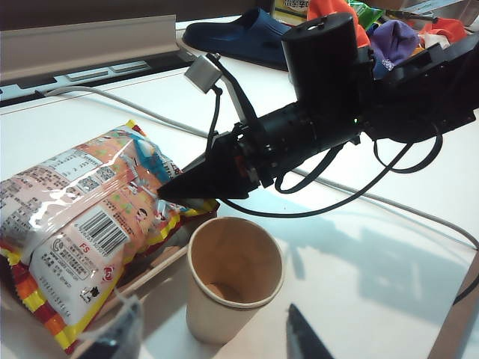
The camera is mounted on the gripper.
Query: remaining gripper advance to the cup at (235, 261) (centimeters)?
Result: 16.8 cm
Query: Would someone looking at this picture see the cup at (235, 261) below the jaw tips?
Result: no
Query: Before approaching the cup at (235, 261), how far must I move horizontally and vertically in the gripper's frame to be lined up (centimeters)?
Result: left: 0.2 cm; down: 13.3 cm
